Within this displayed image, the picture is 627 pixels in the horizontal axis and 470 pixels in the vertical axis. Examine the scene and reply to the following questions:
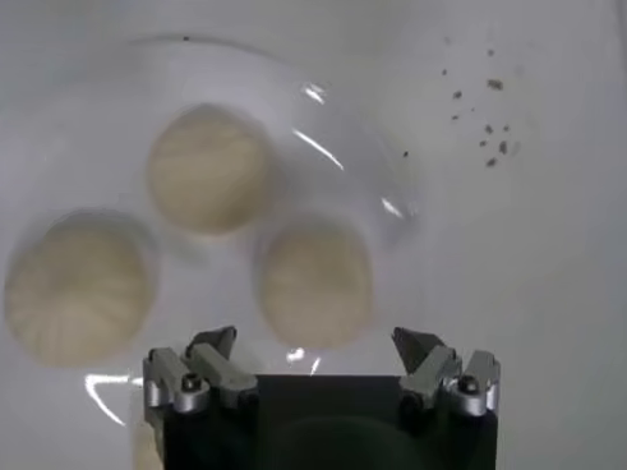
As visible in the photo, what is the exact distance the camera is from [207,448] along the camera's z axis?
0.124m

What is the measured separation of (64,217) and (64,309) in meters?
0.070

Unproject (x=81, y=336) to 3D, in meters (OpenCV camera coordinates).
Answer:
(-0.128, 0.056, 0.223)

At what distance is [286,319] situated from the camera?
0.976 feet

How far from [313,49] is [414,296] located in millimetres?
209

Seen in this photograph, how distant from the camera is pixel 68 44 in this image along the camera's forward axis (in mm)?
279

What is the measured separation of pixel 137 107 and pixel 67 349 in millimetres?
156

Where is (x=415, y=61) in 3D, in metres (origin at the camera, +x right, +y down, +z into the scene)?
(0.085, -0.144, 0.352)

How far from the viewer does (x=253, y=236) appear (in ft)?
0.971

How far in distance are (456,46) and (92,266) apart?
0.334 metres

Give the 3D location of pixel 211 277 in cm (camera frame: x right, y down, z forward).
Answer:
(-7.1, 3.0, 28.6)

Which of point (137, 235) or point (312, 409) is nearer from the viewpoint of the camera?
point (312, 409)

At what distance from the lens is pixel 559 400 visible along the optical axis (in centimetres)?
35.9

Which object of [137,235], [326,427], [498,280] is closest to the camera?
[326,427]

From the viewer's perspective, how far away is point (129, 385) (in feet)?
0.866

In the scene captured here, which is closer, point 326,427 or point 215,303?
point 326,427

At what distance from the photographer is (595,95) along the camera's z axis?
40.0 centimetres

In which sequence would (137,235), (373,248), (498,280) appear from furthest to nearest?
(498,280), (373,248), (137,235)

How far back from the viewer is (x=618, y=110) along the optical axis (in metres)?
0.405

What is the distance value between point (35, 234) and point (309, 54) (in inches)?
9.19

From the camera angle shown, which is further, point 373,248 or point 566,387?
point 566,387

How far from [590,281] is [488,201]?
12.3 cm

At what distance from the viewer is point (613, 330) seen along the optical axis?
0.381 meters
